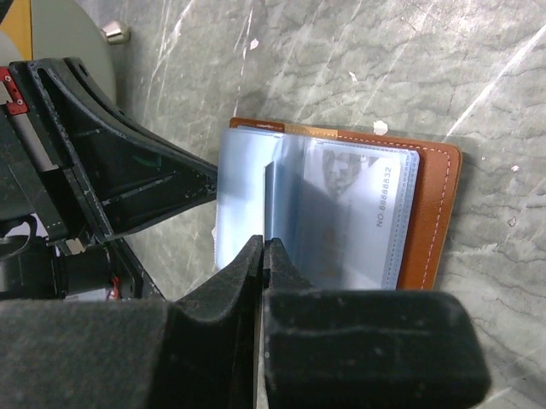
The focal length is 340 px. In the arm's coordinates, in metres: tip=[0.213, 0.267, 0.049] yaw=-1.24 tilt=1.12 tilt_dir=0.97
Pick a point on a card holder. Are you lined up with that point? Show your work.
Card holder: pixel (438, 172)
Spot straight below the gripper: (315, 233)
Error right in the image: about 0.057 m
Error up in the image: about 0.030 m
Image right, in the arm's axes = (cos(yaw), sin(yaw)) = (cos(-1.24), sin(-1.24)) = (0.325, -0.946)
Image up, in the arm's axes = (-sin(yaw), cos(yaw)) = (0.946, 0.325)
Move = error right * image right + error up * image up = 0.057 * (0.325, -0.946) + 0.030 * (0.946, 0.325) = (0.047, -0.044) m
Goal = tip + move = (0.213, 0.267) + (0.047, -0.044) = (0.260, 0.223) m
Distance to move = sqrt(0.047^2 + (-0.044)^2) = 0.064 m
Lined up (within 0.02 m)? 0.064 >= 0.02, so no
